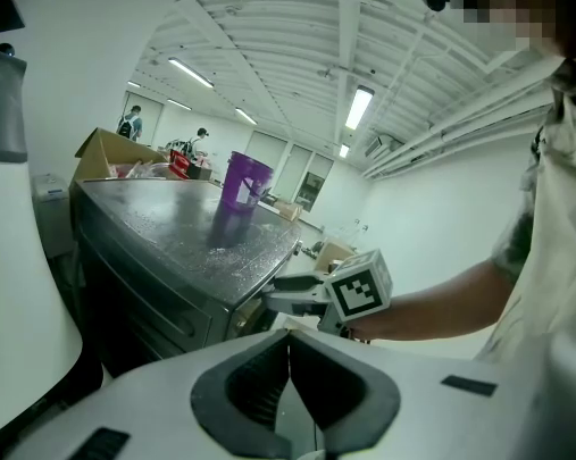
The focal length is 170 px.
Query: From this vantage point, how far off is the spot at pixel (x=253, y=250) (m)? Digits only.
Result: 0.36
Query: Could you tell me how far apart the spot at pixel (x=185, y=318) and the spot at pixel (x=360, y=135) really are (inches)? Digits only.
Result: 163
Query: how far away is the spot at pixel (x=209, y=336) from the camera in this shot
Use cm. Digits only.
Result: 21
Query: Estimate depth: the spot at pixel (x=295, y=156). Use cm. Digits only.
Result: 516
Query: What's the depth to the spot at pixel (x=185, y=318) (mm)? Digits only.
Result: 215
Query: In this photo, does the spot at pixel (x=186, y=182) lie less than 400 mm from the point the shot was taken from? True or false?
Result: False
